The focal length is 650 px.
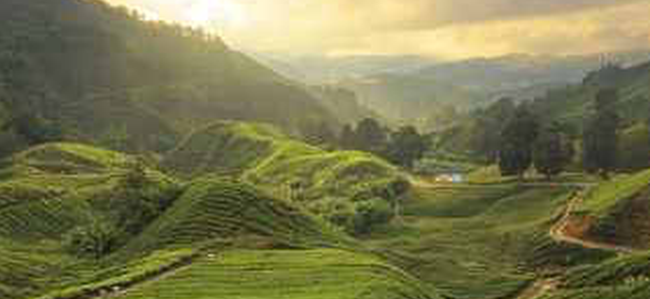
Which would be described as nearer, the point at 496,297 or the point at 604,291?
the point at 604,291

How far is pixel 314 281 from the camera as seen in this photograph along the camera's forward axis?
55.3 m

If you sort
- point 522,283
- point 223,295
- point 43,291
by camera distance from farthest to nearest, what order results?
point 522,283
point 43,291
point 223,295

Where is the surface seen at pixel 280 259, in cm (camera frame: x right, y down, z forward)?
(-437, 1078, 6556)

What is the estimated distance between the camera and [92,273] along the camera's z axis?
221ft

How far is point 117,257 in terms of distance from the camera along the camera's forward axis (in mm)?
79279

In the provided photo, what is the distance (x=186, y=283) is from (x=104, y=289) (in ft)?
21.6

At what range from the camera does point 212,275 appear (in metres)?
59.9

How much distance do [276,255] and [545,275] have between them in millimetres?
33247

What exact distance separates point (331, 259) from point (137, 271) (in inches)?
710

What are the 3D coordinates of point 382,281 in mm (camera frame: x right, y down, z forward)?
(4689, 10718, 53913)

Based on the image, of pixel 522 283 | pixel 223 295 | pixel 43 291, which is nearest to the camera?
pixel 223 295

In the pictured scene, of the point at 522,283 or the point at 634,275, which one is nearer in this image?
the point at 634,275

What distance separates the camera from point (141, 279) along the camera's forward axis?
59.7 m

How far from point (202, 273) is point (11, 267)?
23.7m

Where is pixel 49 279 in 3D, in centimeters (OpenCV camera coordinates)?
(-2745, 1292, 6730)

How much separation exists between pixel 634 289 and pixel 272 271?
30319mm

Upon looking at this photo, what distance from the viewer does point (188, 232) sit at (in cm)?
7880

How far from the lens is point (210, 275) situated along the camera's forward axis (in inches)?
2358

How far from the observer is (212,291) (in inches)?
2113

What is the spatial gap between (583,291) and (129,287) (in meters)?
39.7

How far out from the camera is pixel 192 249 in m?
71.9

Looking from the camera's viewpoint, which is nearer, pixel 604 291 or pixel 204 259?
pixel 604 291
